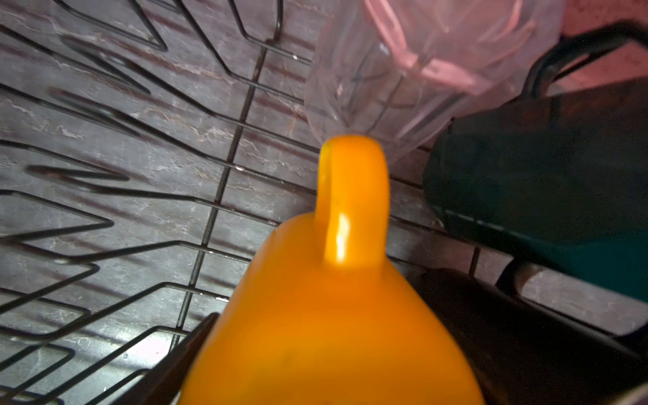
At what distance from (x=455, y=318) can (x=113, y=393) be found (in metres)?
0.220

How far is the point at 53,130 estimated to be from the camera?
14.6cm

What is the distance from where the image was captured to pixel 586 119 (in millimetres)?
73

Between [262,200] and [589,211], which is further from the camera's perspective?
[262,200]

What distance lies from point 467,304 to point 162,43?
0.236 meters

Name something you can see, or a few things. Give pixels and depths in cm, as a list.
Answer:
- teal mug [543,192]: 7.9 cm

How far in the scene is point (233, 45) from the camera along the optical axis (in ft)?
0.528

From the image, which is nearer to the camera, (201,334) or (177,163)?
(201,334)

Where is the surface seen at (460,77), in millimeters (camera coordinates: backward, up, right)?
(-64, 32, 40)

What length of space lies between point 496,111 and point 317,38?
128mm

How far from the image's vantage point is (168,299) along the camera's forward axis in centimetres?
15.6

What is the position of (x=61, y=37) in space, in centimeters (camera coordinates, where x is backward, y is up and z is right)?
(-14.4, 9.4, -16.4)

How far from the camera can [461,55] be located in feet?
0.208

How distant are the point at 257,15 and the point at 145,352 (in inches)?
9.23

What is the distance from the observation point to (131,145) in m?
0.152

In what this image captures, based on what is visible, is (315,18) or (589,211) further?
(315,18)

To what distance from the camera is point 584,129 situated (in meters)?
0.072

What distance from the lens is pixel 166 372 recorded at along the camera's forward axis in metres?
0.066
